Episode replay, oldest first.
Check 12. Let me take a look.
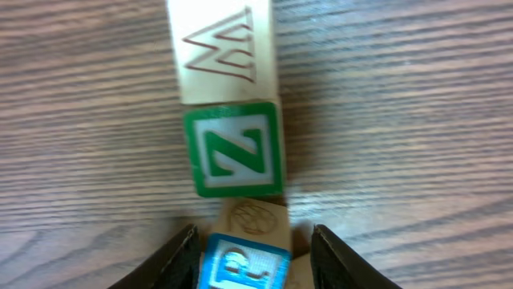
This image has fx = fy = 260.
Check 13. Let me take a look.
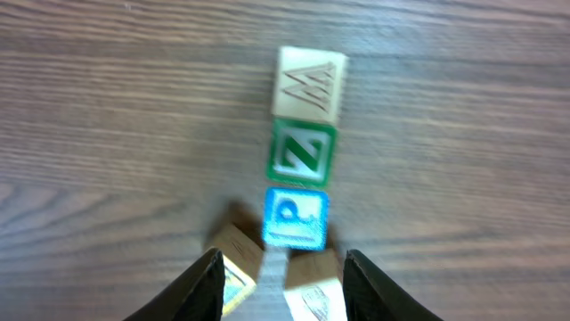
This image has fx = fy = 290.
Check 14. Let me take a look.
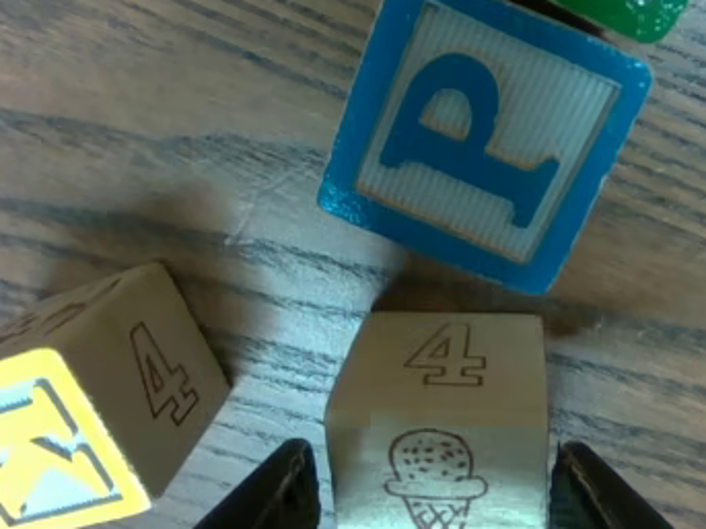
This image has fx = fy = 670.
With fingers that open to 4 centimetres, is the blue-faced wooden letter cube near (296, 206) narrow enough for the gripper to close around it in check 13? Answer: yes
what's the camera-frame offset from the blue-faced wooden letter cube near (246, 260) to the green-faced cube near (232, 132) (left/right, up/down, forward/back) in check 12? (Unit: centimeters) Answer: left 0.4 centimetres, up 4.5 centimetres, back 1.0 centimetres
